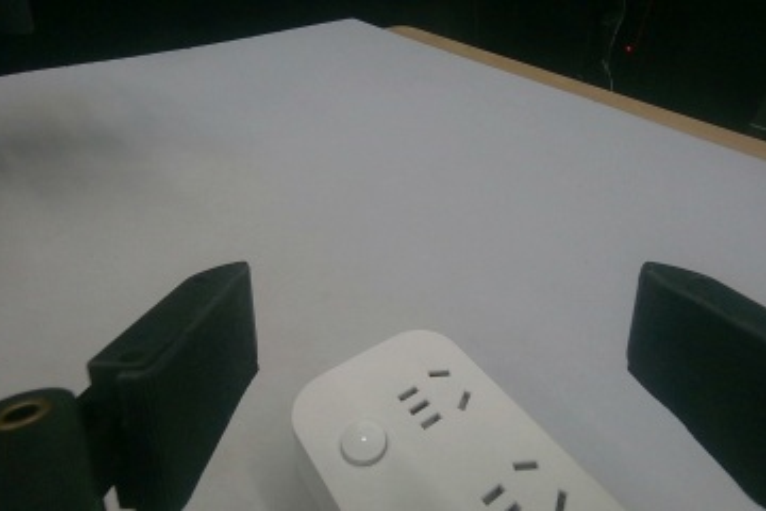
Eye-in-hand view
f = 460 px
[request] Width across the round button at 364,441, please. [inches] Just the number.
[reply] 0.6
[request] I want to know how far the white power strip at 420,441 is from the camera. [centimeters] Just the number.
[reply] 14.8
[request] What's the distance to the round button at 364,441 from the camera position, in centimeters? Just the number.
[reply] 14.6
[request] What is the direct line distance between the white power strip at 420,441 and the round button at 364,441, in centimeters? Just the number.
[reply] 1.8
